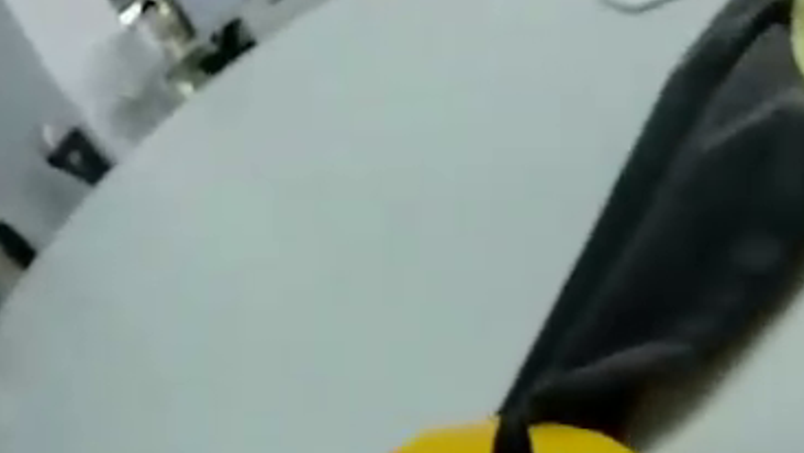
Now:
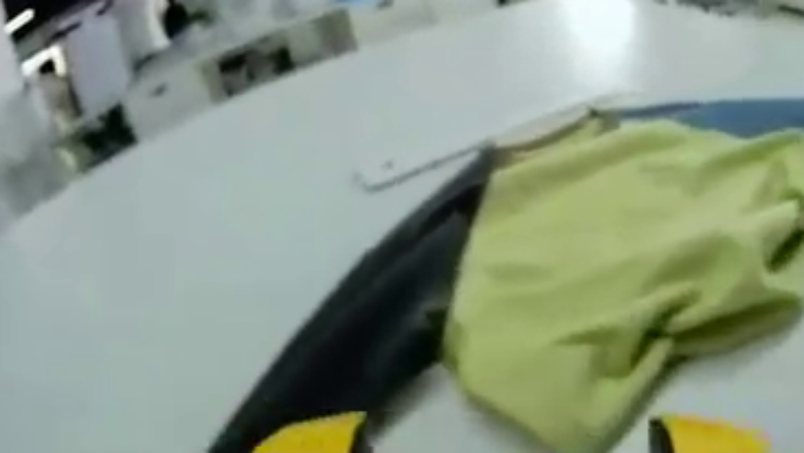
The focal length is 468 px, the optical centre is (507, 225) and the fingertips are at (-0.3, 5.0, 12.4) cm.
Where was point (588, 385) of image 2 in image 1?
out of view
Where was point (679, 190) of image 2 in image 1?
out of view
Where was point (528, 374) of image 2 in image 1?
out of view
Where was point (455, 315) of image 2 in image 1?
out of view
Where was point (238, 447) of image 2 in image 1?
[603, 334]
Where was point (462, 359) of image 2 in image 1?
out of view
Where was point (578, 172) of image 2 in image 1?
out of view
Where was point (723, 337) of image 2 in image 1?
out of view
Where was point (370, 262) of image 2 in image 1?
[696, 76]
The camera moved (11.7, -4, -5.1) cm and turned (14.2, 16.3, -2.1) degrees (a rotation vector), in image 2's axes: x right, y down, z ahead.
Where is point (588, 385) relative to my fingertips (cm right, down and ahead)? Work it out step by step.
Match in image 1: out of view, so can't triangulate
Estimated depth ≈ 19.0 cm
Right of the camera ≈ 3.5 cm
Down from the camera ≈ 6.8 cm
Offset = (right, down, depth) - fingertips = (3.5, 6.8, 19.0) - (-0.3, 5.0, 12.4) = (3.8, 1.8, 6.6) cm
Between the fingers? no
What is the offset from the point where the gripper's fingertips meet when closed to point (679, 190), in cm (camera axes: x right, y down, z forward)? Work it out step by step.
Match in image 1: out of view, so can't triangulate
Estimated depth ≈ 31.8 cm
Right of the camera ≈ 12.4 cm
Down from the camera ≈ -2.5 cm
Offset = (right, down, depth) - fingertips = (12.4, -2.5, 31.8) - (-0.3, 5.0, 12.4) = (12.7, -7.5, 19.4) cm
Between the fingers? no
